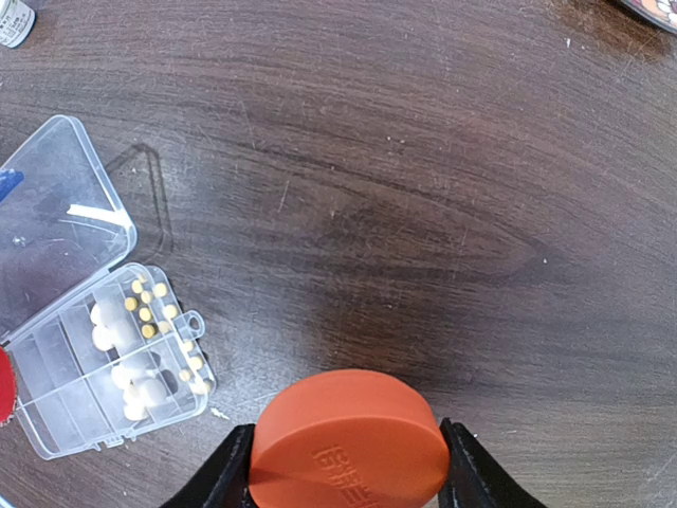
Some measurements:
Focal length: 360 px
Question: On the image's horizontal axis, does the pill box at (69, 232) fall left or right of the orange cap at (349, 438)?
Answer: left

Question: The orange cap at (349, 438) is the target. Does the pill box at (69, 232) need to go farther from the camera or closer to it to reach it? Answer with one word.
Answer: closer

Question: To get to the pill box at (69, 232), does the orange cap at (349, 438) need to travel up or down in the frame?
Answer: up

